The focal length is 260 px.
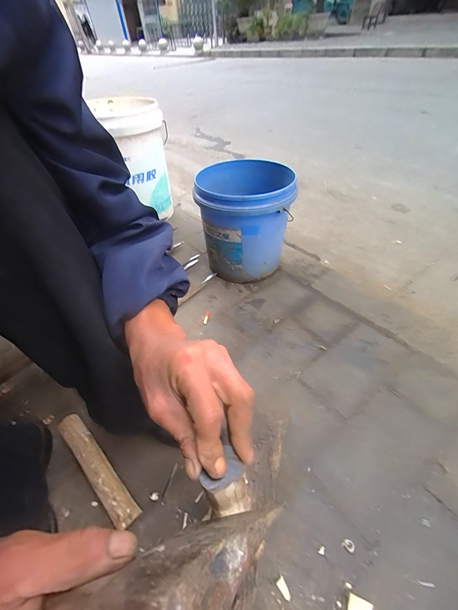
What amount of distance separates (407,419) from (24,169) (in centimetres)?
64.8

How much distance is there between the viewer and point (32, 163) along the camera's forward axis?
0.204m

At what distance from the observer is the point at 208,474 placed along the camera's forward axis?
194 millimetres

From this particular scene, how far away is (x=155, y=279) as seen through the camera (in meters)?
0.295

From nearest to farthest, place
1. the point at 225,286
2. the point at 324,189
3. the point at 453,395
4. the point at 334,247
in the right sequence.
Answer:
the point at 453,395
the point at 225,286
the point at 334,247
the point at 324,189

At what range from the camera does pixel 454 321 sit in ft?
2.815

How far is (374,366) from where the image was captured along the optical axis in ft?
1.816

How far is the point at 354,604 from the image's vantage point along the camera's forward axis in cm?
33.0

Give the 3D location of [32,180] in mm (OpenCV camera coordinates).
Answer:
(-154, -98, 202)

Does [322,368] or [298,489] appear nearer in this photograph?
[298,489]

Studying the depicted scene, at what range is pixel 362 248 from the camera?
116.2cm

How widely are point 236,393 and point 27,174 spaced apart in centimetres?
23.5

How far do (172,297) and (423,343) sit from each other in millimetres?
593

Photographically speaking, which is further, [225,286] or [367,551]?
[225,286]

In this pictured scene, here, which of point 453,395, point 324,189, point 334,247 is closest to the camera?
point 453,395

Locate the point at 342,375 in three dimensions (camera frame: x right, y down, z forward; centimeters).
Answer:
(24.1, 15.0, 54.7)

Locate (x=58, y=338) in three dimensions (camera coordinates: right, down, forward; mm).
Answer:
(-176, 35, 268)

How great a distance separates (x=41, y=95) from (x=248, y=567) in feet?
1.713

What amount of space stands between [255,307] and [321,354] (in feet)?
0.685

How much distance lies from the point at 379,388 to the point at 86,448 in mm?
563

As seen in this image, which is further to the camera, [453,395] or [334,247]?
[334,247]

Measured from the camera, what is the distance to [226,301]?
73.5 centimetres

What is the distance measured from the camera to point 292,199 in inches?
24.58
